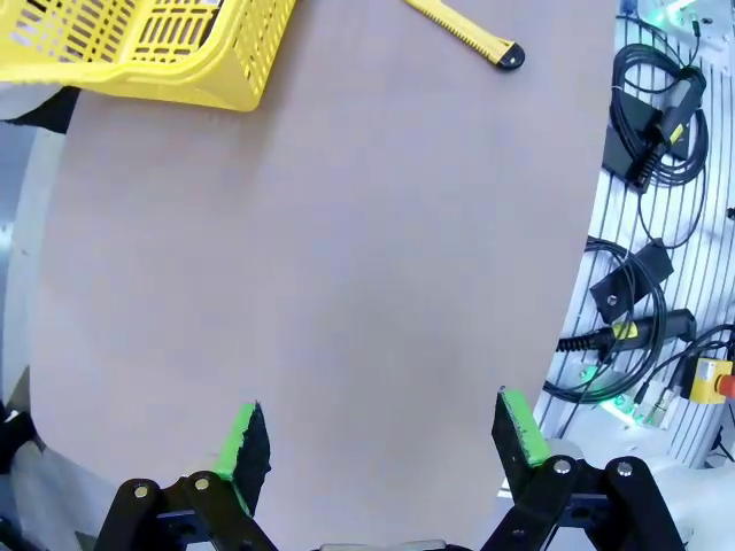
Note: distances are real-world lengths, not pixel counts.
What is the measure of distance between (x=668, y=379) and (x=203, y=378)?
63.9 cm

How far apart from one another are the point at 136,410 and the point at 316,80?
1.329ft

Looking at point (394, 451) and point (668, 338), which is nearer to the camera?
point (394, 451)

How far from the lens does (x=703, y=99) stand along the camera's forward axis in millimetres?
504

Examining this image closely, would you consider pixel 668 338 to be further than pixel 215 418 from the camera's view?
Yes

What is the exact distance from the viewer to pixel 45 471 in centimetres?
134.7

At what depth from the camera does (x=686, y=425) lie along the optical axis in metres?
0.542

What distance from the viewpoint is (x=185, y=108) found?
0.378 meters

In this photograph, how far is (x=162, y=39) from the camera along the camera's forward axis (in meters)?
0.371

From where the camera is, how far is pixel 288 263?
1.283 feet

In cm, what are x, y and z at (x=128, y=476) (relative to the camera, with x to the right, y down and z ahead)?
(-29.3, 24.4, 41.5)

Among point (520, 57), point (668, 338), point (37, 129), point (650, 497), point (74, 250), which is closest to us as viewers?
point (650, 497)

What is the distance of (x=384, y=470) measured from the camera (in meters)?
0.406

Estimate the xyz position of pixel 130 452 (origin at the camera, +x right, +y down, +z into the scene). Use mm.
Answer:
(-281, 207, 411)

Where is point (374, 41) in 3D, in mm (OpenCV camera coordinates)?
(10, -240, 372)

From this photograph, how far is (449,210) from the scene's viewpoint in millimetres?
386

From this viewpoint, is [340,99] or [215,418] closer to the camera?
[340,99]

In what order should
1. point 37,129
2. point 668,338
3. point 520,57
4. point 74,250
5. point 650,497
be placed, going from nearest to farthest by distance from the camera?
point 650,497 → point 520,57 → point 74,250 → point 668,338 → point 37,129

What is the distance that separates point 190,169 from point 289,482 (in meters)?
0.346

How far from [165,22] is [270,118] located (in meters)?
0.186

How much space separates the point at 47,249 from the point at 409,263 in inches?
16.51

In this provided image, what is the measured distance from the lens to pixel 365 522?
0.411m

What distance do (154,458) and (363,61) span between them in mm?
492
